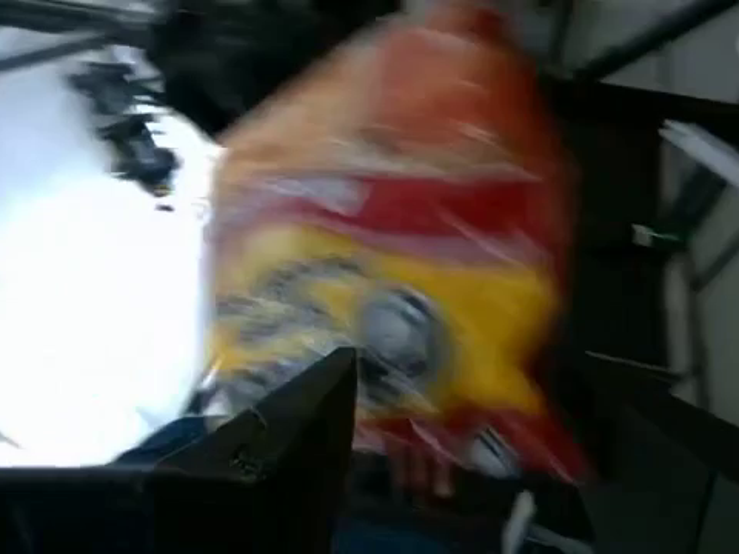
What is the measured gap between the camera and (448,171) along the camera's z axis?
110 mm

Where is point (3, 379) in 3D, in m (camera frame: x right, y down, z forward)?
(-1.668, 0.468, 2.373)

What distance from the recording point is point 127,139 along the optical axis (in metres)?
2.57

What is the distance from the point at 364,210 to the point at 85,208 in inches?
114.31

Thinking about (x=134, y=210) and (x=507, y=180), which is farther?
(x=134, y=210)

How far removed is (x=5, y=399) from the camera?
2387mm

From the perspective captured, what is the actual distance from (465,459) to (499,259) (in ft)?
0.14

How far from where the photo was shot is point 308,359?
11.9 cm

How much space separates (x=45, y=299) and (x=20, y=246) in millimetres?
297

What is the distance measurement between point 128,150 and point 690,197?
266.0cm

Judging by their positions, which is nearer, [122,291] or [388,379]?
[388,379]

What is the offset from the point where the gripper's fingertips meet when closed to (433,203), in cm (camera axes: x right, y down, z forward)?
(-0.4, -3.5, 0.1)

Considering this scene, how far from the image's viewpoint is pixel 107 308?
2.85 m

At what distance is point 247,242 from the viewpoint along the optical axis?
0.13 meters

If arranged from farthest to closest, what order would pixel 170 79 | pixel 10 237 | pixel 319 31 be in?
pixel 10 237 → pixel 170 79 → pixel 319 31

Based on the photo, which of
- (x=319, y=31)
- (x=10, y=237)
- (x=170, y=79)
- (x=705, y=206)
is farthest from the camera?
(x=10, y=237)

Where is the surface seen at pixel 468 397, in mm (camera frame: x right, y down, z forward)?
(20, 24, 100)

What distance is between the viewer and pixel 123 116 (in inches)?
99.39

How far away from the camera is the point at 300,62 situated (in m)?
0.18

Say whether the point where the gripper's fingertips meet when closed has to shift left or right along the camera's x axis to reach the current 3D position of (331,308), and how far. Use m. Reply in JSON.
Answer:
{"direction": "left", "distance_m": 0.026}

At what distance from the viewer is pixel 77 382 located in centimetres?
274.3

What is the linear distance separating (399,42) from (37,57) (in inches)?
26.76

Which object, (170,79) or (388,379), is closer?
(388,379)

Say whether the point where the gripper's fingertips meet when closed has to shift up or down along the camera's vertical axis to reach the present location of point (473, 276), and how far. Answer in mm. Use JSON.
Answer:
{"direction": "up", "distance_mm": 19}

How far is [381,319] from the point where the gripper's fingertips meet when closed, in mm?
18

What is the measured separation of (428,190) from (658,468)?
0.228 ft

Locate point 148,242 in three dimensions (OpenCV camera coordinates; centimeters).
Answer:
(-130.9, -20.7, 305.5)
